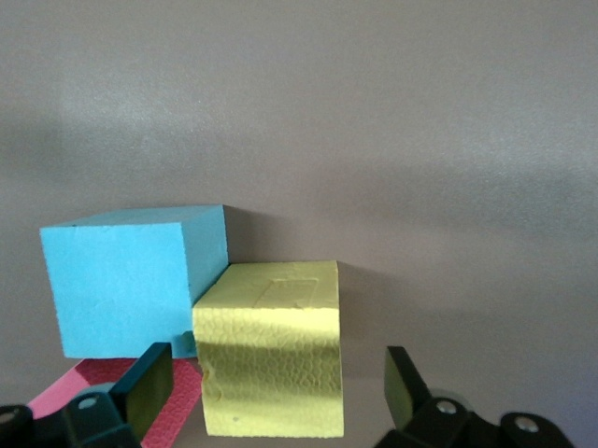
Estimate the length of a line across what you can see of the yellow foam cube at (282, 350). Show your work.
Physical span ≈ 5.8 cm
Endpoints: (197, 354), (340, 348)
Apparent span = √((340 - 197)² + (354 - 348)²) = 143 px
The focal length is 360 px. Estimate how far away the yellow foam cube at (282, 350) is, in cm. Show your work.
Depth = focal length · physical span / apparent span = 360 · 5.8 / 143 = 14.6 cm
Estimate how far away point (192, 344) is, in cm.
15.2
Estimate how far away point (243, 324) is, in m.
0.143
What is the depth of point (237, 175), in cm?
19.5
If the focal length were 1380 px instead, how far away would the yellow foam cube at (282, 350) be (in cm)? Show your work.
Depth = focal length · physical span / apparent span = 1380 · 5.8 / 143 = 56.0 cm
